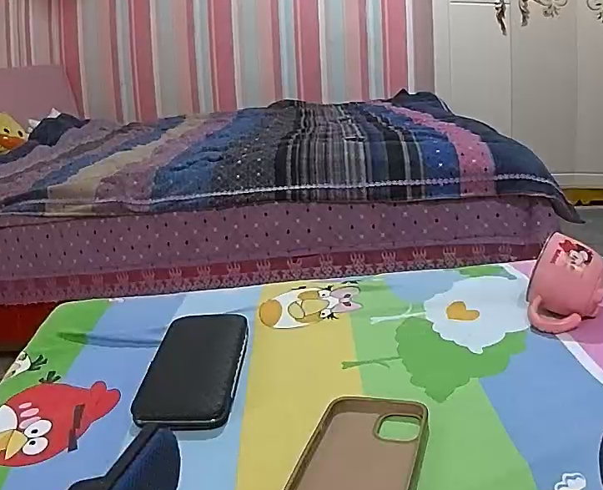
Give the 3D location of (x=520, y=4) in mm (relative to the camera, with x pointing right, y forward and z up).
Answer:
(1054, 2242, 1245)

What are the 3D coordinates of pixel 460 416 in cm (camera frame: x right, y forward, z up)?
(11.5, 35.3, -12.6)

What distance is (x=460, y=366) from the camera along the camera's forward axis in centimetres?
41.4

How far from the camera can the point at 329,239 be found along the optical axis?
123.1 centimetres

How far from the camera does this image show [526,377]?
0.382 meters

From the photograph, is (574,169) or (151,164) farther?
(574,169)

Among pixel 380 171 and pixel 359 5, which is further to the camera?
pixel 359 5

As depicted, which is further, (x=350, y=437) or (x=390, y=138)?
(x=390, y=138)

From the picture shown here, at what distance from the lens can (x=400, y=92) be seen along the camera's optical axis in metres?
3.013

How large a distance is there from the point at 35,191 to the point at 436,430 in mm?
1318

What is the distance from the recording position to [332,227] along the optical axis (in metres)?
1.222

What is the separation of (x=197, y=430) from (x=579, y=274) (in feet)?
1.198

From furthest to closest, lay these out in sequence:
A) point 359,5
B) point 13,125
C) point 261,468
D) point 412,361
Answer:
point 359,5
point 13,125
point 412,361
point 261,468

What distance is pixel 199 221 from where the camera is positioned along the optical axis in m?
1.238

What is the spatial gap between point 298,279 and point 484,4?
1856mm

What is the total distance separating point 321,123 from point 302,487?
1549 millimetres

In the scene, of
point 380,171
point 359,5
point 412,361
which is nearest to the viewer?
point 412,361

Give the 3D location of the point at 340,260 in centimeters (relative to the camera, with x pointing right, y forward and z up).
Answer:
(9.4, 124.3, -3.8)

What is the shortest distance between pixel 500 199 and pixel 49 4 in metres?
3.149

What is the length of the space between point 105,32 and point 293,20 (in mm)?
1213

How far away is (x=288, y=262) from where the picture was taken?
4.112 ft

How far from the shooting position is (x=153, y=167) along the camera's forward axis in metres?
1.317

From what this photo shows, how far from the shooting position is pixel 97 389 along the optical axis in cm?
43.0
